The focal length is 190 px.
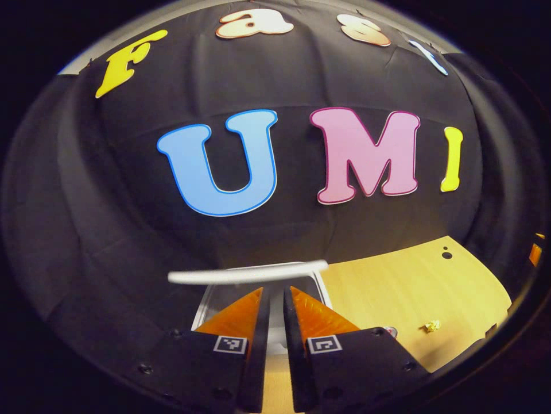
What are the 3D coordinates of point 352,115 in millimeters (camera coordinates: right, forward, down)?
(209, 414, -283)

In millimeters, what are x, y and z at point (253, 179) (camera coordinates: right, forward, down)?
(-61, 498, -87)

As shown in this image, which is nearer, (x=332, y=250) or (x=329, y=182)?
(x=329, y=182)

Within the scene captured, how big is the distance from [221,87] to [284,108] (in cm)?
18.6

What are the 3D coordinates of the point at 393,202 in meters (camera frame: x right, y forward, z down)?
(0.401, 0.534, -0.022)

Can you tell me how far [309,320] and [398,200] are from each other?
605mm

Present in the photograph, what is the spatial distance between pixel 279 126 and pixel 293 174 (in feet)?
0.502

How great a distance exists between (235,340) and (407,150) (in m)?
0.641

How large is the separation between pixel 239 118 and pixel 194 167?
0.640 ft

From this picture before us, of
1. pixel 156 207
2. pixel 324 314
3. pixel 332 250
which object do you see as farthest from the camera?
pixel 332 250

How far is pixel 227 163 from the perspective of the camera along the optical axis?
47.4 cm

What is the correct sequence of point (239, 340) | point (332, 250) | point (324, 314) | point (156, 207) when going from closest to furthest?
1. point (239, 340)
2. point (324, 314)
3. point (156, 207)
4. point (332, 250)

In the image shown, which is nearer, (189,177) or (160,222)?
(189,177)

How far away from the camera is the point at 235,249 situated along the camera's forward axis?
61.4 cm

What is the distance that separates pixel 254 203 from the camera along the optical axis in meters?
0.529

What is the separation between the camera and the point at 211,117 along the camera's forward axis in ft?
1.351

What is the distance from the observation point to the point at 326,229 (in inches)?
23.20

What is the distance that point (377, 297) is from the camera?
482mm

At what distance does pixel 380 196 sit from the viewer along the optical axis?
1.727 ft

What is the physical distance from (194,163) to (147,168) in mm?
170

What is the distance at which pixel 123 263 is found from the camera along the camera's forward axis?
0.520 meters

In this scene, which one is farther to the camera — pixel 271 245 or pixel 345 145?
pixel 271 245

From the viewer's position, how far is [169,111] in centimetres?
39.1
